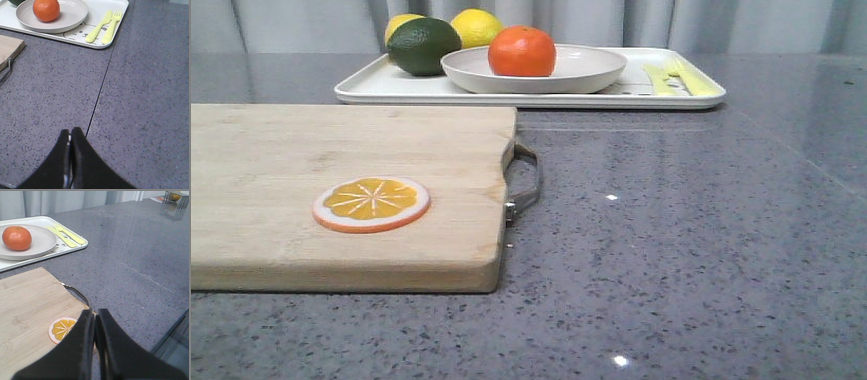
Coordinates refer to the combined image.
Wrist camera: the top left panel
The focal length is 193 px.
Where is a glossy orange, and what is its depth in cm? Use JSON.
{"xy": [46, 9], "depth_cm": 49.6}
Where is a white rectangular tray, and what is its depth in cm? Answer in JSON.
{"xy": [0, 16], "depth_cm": 56.9}
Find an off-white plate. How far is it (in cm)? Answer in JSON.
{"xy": [72, 12], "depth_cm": 57.8}
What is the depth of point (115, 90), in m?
0.372
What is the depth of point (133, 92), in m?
0.367
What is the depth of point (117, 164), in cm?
27.8
